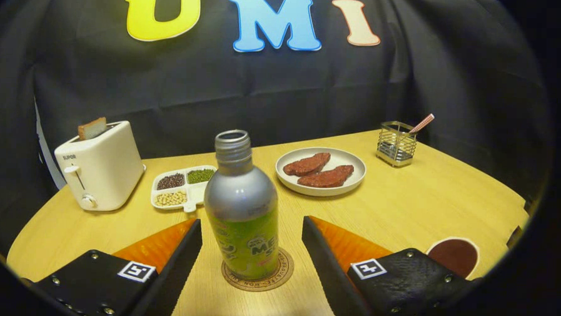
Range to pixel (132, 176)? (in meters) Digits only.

0.366

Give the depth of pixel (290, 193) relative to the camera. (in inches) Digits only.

14.5

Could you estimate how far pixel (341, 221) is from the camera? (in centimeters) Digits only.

29.3

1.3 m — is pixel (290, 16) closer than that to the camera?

Yes.

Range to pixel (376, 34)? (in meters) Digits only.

0.694

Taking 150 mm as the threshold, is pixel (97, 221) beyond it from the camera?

Yes.

